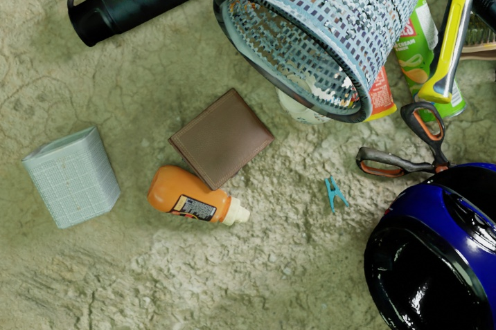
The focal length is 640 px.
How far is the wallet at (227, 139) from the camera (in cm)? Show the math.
Opposite edges: (190, 166), (254, 112)
Physical span ≈ 12.0 cm
Apparent span = √((254 − 190)² + (166 − 112)²) = 84 px
Depth = focal length × physical span ÷ apparent span = 640 × 12.0 ÷ 84 = 91.4 cm
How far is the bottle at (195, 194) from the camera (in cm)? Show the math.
Opposite edges: (154, 175), (246, 221)
Physical span ≈ 14.9 cm
Apparent span = √((246 − 154)² + (221 − 175)²) = 103 px
Depth = focal length × physical span ÷ apparent span = 640 × 14.9 ÷ 103 = 92.6 cm
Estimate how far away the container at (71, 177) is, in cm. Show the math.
Opposite edges: (57, 139), (89, 219)
Physical span ≈ 12.0 cm
Apparent span = √((89 − 57)² + (219 − 139)²) = 86 px
Depth = focal length × physical span ÷ apparent span = 640 × 12.0 ÷ 86 = 89.3 cm
